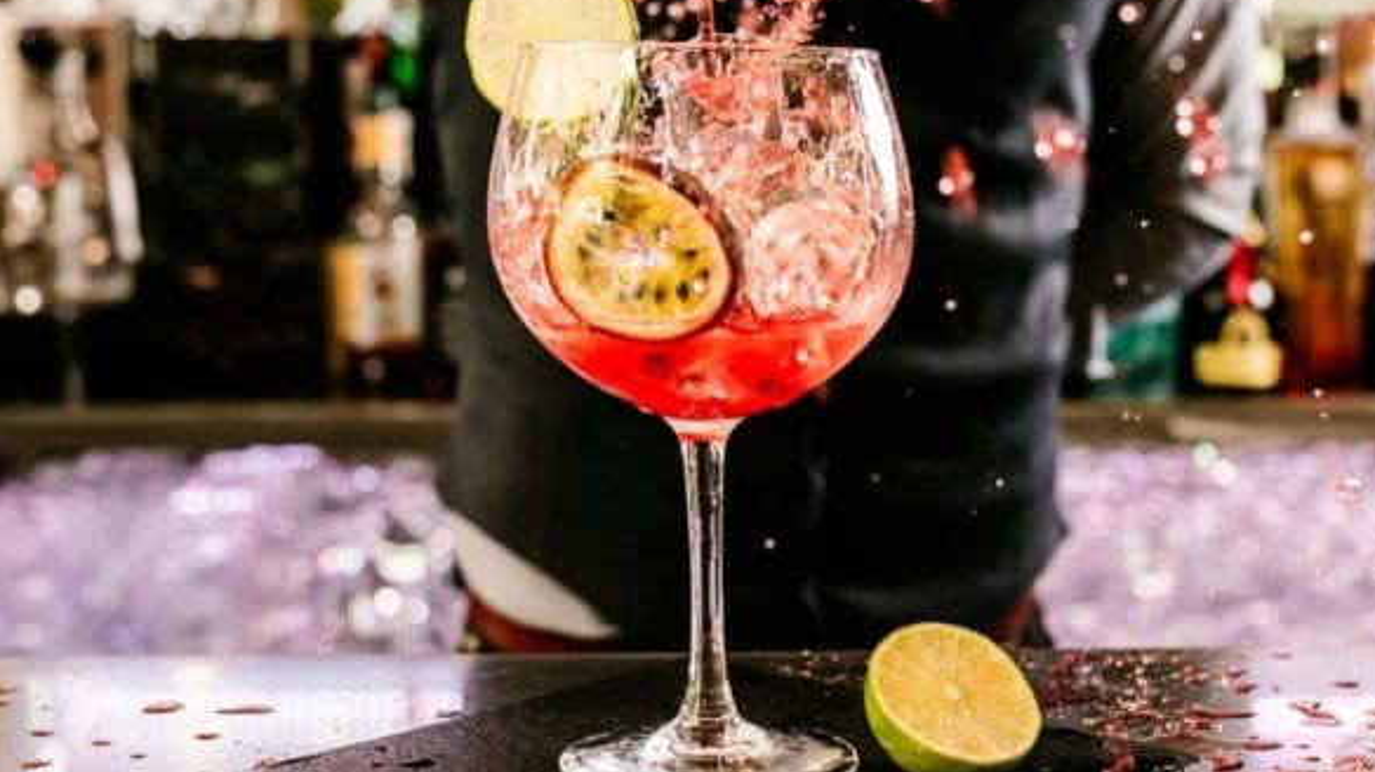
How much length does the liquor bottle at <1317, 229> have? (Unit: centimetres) 22.8
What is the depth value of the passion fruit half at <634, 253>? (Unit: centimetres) 99.4
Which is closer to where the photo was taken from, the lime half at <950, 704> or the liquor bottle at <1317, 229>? lime half
